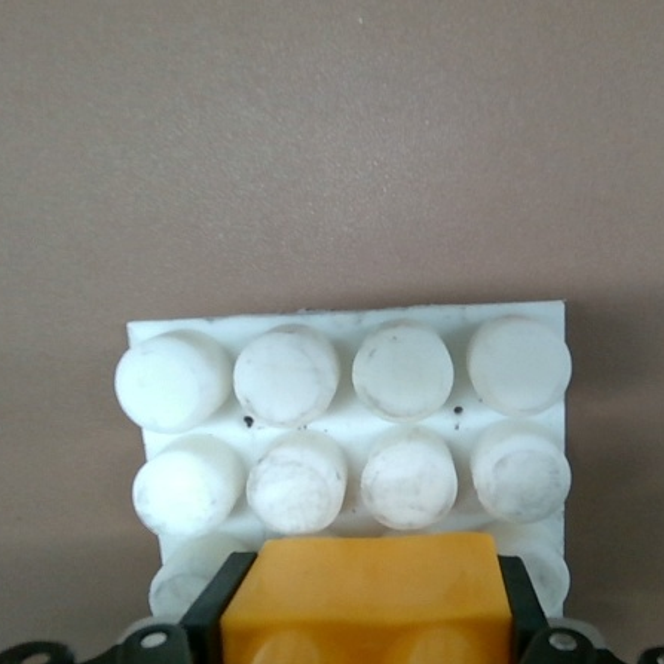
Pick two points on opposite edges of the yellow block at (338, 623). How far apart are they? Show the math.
True size ≈ 5.9 cm
Opposite edges: (222, 623), (511, 623)
Size in pixels = 511 − 222 = 289 px
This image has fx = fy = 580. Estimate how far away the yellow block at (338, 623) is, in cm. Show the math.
Depth = focal length × true size / size in pixels = 580 × 5.9 / 289 = 11.8 cm
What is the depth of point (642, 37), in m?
0.161
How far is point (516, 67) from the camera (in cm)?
16.2
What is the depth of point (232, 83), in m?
0.161
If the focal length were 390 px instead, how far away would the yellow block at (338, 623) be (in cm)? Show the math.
Depth = focal length × true size / size in pixels = 390 × 5.9 / 289 = 8.0 cm
